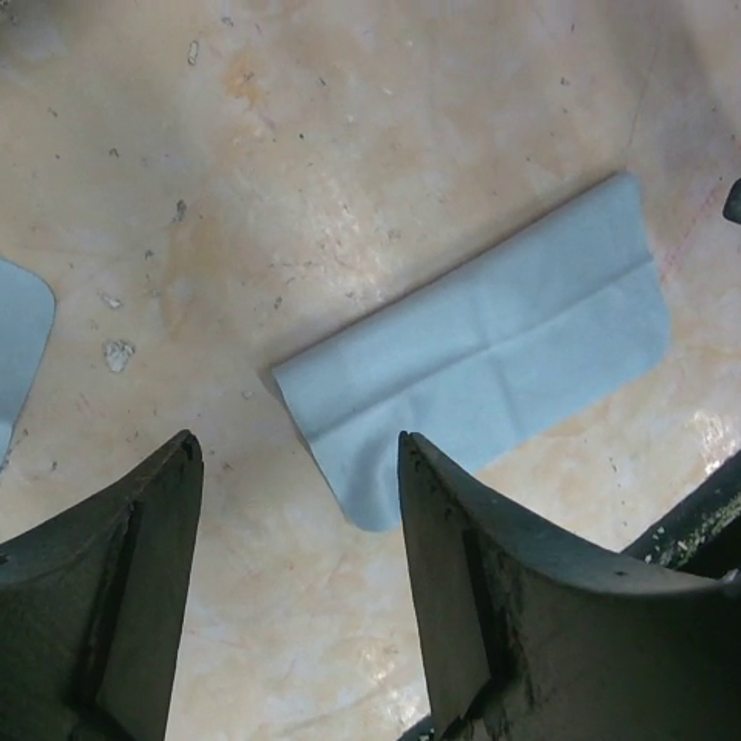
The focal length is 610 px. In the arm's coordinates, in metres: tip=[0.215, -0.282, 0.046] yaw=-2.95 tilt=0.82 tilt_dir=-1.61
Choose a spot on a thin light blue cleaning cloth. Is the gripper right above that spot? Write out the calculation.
Thin light blue cleaning cloth: at (547, 323)
Spot straight below the gripper: (274, 426)
Offset right in the picture ≈ 0.092 m
Offset up in the picture ≈ 0.030 m
Picture right, in the arm's axes = (cos(yaw), sin(yaw)) = (cos(-2.95), sin(-2.95)) = (-0.982, -0.190)
Picture up, in the arm's axes = (-sin(yaw), cos(yaw)) = (0.190, -0.982)
Move = offset right × picture right + offset up × picture up = 0.092 × (-0.982, -0.190) + 0.030 × (0.190, -0.982) = (-0.085, -0.047) m
Target = tip + move = (0.215, -0.282) + (-0.085, -0.047) = (0.130, -0.329) m
Distance to move = √((-0.085)² + (-0.047)²) = 0.097 m
Lined up (within 0.02 m)? 0.097 ≥ 0.02, so no
